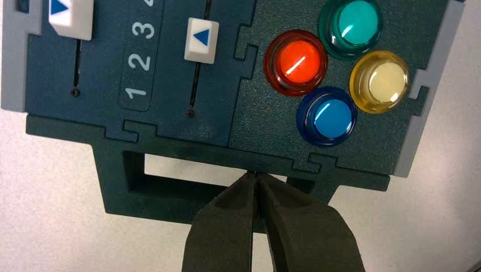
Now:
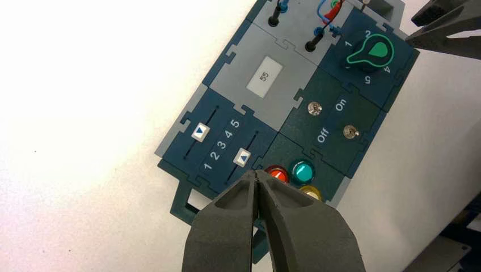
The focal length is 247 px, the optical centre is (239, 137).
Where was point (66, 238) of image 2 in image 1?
out of view
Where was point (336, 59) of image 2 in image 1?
out of view
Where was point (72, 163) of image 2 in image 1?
out of view
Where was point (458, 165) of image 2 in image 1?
out of view
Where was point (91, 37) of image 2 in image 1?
out of view
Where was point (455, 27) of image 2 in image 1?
moved
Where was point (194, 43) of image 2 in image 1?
out of view
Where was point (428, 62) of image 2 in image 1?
out of view
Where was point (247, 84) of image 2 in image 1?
out of view
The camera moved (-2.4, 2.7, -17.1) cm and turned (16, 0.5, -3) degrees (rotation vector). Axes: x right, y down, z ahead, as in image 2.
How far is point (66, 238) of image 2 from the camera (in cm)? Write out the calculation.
Match in image 1: out of view, so can't triangulate
Depth by eye ≈ 34.5 cm
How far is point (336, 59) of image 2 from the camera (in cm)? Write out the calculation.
Match in image 1: out of view, so can't triangulate
Depth by eye ≈ 31.5 cm
